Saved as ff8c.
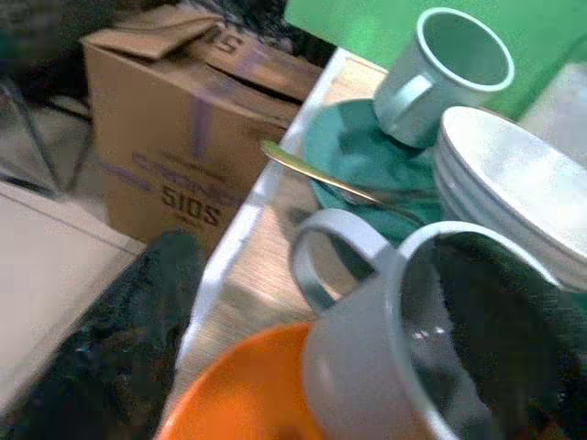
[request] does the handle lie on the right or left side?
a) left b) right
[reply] b) right
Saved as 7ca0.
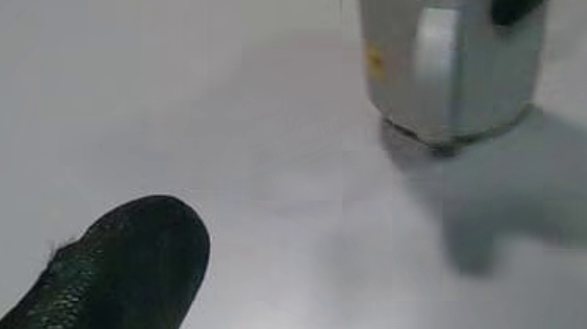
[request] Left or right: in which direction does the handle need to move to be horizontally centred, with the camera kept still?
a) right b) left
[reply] b) left
